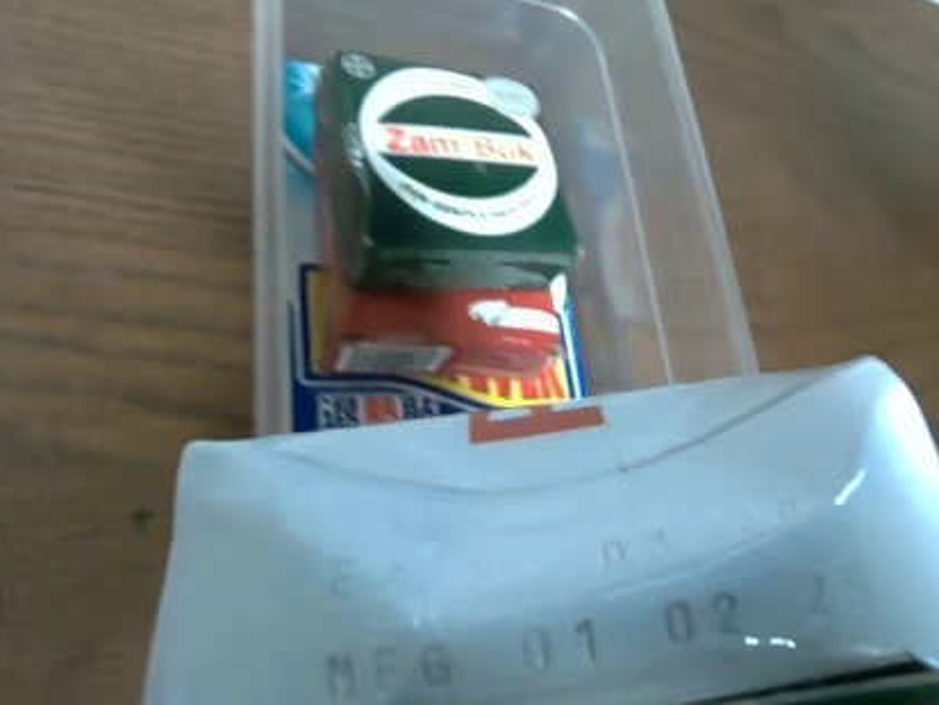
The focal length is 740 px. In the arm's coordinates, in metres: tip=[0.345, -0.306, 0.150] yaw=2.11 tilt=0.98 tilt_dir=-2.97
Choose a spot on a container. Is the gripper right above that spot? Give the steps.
Container: pixel (551, 23)
Where the gripper would land: (309, 672)
Gap right in the picture ~ 0.039 m
Gap up in the picture ~ 0.221 m
Picture right, in the arm's axes = (cos(yaw), sin(yaw)) = (cos(2.11), sin(2.11)) = (-0.513, 0.858)
Picture up, in the arm's axes = (-sin(yaw), cos(yaw)) = (-0.858, -0.513)
Move = gap right * picture right + gap up * picture up = 0.039 * (-0.513, 0.858) + 0.221 * (-0.858, -0.513) = (-0.210, -0.080) m
Target = tip + move = (0.345, -0.306) + (-0.210, -0.080) = (0.135, -0.386) m
Length of the move = sqrt((-0.210)**2 + (-0.080)**2) = 0.225 m
Lined up (within 0.02 m)? 0.225 >= 0.02, so no
